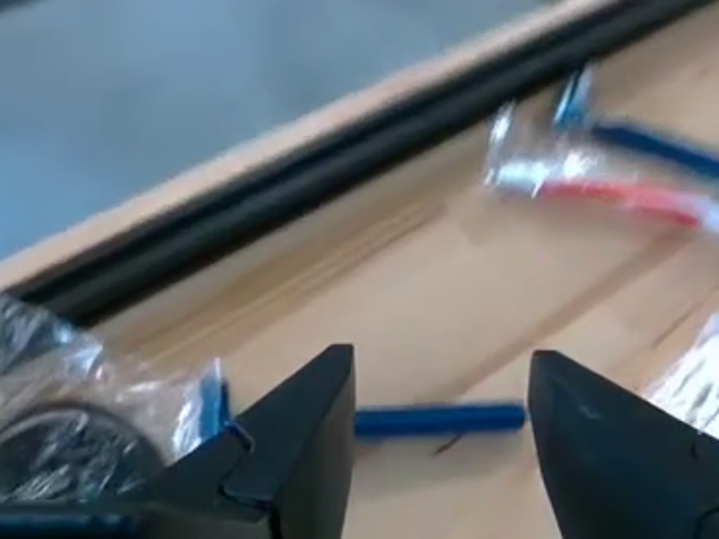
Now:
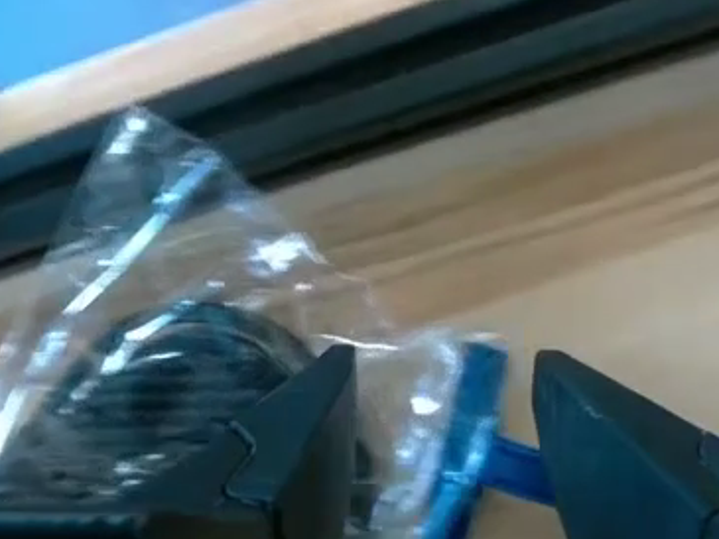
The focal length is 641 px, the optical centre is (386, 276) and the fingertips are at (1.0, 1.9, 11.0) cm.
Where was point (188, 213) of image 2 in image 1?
[28, 348]
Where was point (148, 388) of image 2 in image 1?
[21, 463]
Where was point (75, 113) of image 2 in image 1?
out of view
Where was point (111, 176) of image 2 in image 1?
out of view
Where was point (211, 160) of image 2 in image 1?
[43, 314]
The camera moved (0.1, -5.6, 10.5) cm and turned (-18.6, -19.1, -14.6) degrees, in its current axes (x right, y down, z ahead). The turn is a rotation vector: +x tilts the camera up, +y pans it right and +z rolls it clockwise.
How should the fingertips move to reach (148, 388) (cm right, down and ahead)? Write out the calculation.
Match in image 1: (21, 463)
Lens distortion: small
Without the rotation = (21, 463) rotated by (18.6, 19.1, 14.6) degrees = (265, 182)
Parallax in y = 182 - 388 = -206 px
Pixels from centre = 182 - 276 = -94 px
Depth = (focal length * move down - pixels from centre * move ahead) / parallax = (641 * (-5.6) - (-94) * 10.5) / (-206) = (-3589.6 - (-987)) / (-206) = -2602.6 / (-206) = 12.6 cm
Right of the camera = (x - centre x) * depth / focal length = (148 - 386) * 12.6 / 641 = -4.7 cm
Down from the camera = (y - centre y) * depth / focal length = (388 - 276) * 12.6 / 641 = 2.2 cm
From the fingertips = (right, down, depth) - fingertips = (-4.7, 2.2, 12.6) - (1.0, 1.9, 11.0) = (-5.7, 0.3, 1.6) cm
Would closing now pinch that exact spot? no
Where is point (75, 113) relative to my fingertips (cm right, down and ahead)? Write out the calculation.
Match in image 1: out of view, so can't triangulate
Estimated depth ≈ 13.3 cm
Right of the camera = (x - centre x) * depth / focal length = (75 - 386) * 13.3 / 641 = -6.5 cm
Down from the camera = (y - centre y) * depth / focal length = (113 - 276) * 13.3 / 641 = -3.4 cm
From the fingertips = (right, down, depth) - fingertips = (-6.5, -3.4, 13.3) - (1.0, 1.9, 11.0) = (-7.5, -5.3, 2.3) cm
Would closing now pinch that exact spot? no
